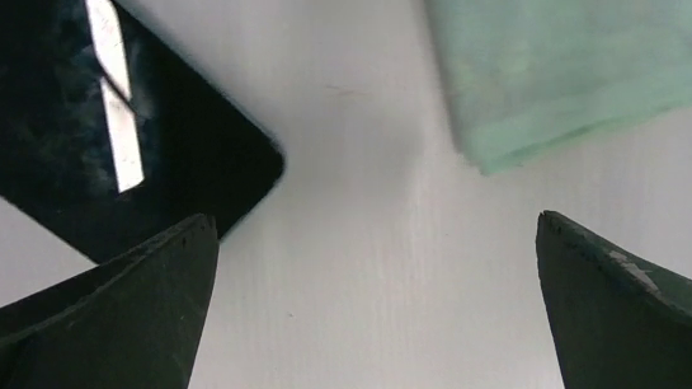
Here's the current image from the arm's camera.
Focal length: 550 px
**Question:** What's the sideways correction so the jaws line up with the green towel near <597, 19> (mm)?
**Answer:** 82 millimeters to the right.

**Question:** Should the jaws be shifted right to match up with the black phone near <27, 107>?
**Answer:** No.

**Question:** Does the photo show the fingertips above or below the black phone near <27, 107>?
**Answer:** Below.

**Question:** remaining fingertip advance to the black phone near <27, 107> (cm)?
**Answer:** 3.8 centimeters.

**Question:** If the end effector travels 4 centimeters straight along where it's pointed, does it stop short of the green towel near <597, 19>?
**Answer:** Yes.

